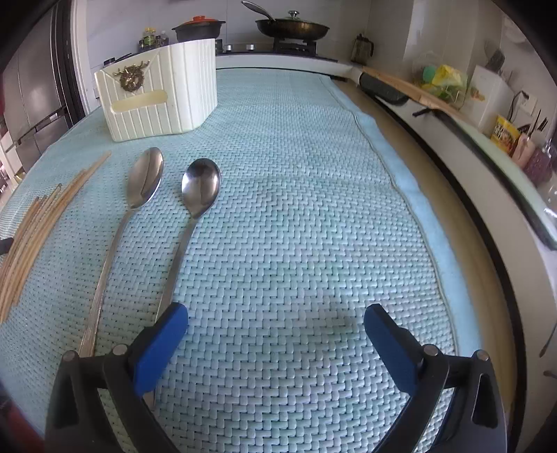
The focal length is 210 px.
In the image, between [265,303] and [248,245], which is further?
[248,245]

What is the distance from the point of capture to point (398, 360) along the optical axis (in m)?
0.07

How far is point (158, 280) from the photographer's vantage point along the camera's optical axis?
12.2 centimetres

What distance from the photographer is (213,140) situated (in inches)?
8.77

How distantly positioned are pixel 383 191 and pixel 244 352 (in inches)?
7.29

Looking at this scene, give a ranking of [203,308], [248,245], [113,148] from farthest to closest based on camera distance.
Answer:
[113,148] > [248,245] > [203,308]

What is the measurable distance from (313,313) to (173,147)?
227mm

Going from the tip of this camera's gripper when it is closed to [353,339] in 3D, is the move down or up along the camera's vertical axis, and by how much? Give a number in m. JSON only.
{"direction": "down", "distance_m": 0.020}

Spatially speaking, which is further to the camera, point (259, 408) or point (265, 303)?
point (265, 303)

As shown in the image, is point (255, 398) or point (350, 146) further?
point (350, 146)

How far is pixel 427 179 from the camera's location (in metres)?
0.22

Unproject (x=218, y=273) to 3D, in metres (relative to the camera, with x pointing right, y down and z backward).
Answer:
(-0.035, 0.020, -0.129)

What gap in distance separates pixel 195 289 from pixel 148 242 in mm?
55

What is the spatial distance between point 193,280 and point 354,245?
0.372 feet

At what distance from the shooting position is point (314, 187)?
0.595 ft

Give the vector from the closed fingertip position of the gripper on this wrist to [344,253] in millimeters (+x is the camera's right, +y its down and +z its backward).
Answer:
(47, -28, -15)

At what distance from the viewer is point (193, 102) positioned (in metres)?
0.21

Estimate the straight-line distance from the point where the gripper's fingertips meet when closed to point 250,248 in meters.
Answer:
0.04

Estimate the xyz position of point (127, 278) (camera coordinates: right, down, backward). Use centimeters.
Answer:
(-10.1, 2.5, -12.0)

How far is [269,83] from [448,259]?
19.91 inches

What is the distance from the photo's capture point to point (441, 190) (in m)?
0.21

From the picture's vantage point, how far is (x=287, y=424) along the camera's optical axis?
79 millimetres

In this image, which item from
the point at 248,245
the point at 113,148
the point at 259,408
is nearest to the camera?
the point at 259,408

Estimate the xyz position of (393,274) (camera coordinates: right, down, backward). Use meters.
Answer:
(0.085, 0.024, -0.135)

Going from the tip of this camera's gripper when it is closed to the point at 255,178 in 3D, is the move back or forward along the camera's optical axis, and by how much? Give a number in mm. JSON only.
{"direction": "forward", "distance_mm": 57}

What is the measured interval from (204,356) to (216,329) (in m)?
0.02

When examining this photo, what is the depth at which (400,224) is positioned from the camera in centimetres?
16.3
